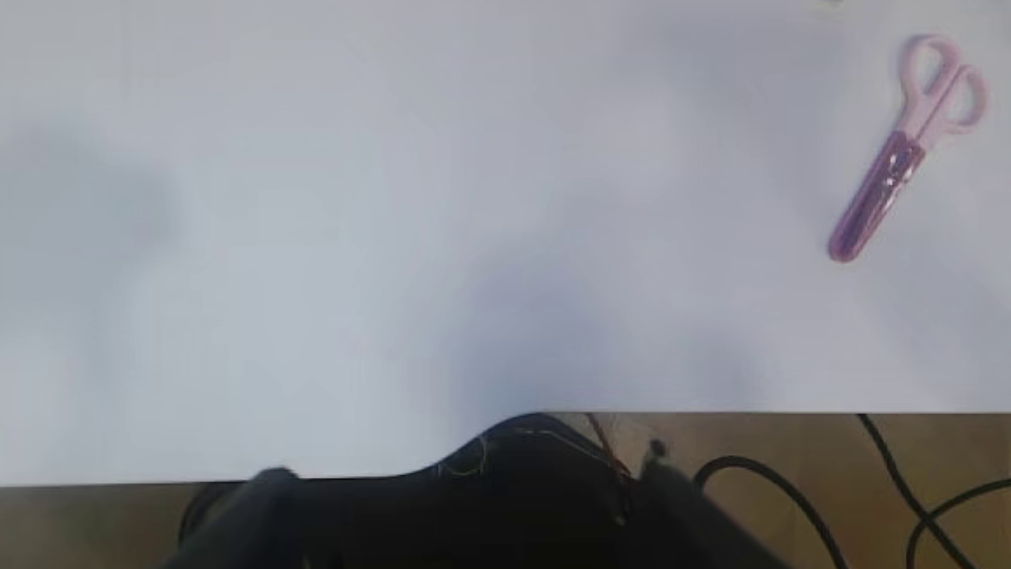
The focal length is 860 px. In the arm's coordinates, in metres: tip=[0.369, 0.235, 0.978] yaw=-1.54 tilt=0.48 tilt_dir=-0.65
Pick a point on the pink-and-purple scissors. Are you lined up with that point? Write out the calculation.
Pink-and-purple scissors: at (901, 147)
Going straight down, the gripper lands at: (286, 383)
Error right in the image ≈ 0.286 m
Error up in the image ≈ 0.106 m
Image right, in the arm's axes = (cos(yaw), sin(yaw)) = (cos(-1.54), sin(-1.54)) = (0.031, -1.000)
Image up, in the arm's axes = (-sin(yaw), cos(yaw)) = (1.000, 0.031)
Move = error right · image right + error up · image up = 0.286 · (0.031, -1.000) + 0.106 · (1.000, 0.031) = (0.115, -0.283) m
New position = tip + move = (0.369, 0.235) + (0.115, -0.283) = (0.484, -0.048) m
Length of the move = √(0.115² + (-0.283)²) = 0.305 m
Lined up (within 0.02 m)? 0.305 ≥ 0.02, so no
